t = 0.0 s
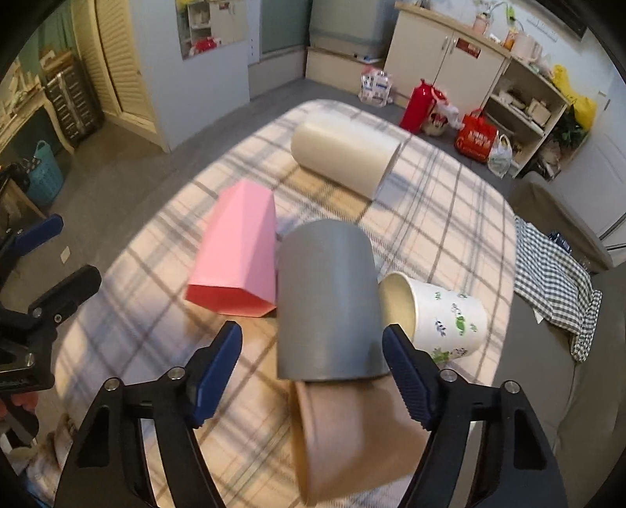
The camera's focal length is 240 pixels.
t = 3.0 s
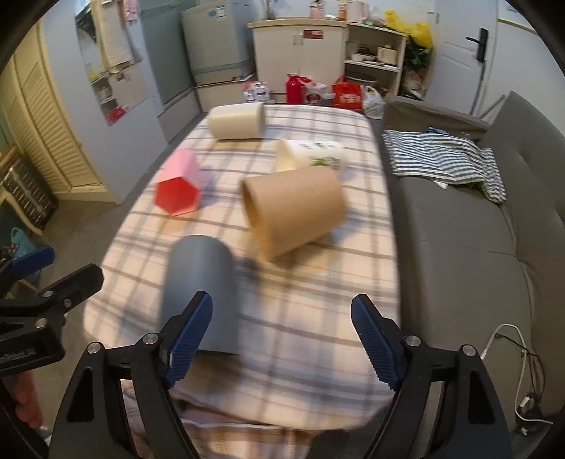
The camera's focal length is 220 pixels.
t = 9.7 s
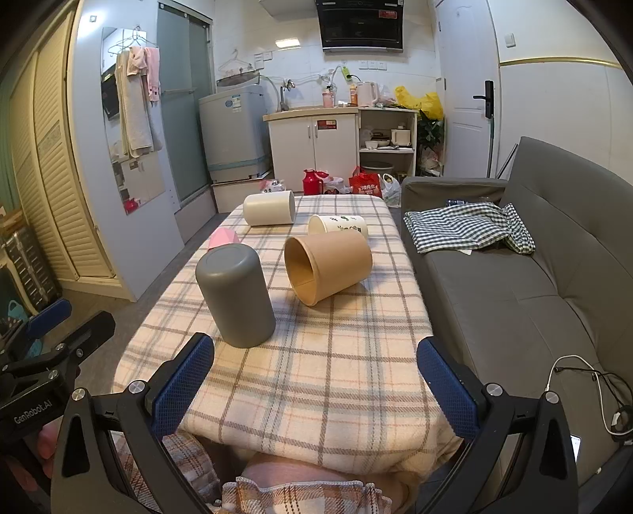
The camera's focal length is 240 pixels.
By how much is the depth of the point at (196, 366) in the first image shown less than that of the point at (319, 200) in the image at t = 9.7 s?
0.542 meters
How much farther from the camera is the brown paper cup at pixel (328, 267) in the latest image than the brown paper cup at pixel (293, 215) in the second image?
0.085 meters
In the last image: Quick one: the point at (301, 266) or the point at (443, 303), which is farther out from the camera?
the point at (443, 303)
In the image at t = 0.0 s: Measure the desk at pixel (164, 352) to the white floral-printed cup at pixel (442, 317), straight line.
0.212 meters
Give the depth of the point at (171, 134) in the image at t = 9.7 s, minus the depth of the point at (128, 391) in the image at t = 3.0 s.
1.185 meters
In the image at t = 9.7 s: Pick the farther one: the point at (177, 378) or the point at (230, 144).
the point at (230, 144)
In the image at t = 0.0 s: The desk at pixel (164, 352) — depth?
0.164 meters
